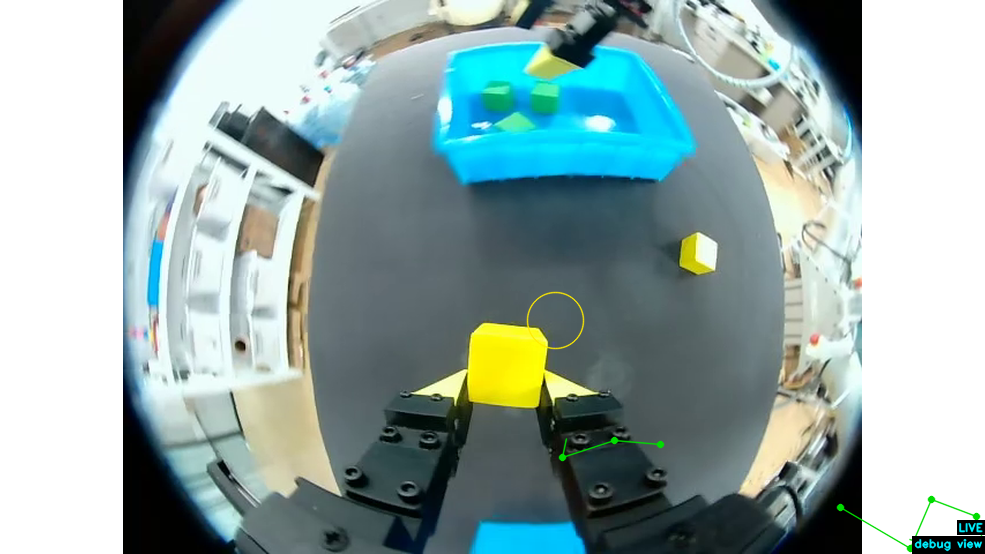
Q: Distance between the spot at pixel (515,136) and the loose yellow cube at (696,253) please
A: 19.0 cm
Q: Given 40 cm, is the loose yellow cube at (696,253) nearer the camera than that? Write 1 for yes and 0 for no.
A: 1
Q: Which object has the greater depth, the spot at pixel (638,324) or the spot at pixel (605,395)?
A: The spot at pixel (638,324)
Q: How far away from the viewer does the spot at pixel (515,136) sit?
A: 15.9 cm
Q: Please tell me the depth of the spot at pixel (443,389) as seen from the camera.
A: 9.2 cm
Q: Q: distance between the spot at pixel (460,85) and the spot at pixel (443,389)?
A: 29.6 cm
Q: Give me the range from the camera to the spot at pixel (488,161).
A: 19.1 cm
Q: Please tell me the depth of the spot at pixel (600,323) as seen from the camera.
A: 20.6 cm
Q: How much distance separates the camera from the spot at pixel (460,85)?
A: 20.9 cm
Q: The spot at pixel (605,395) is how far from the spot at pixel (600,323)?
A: 13.5 cm
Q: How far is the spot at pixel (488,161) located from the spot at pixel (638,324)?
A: 20.2 cm
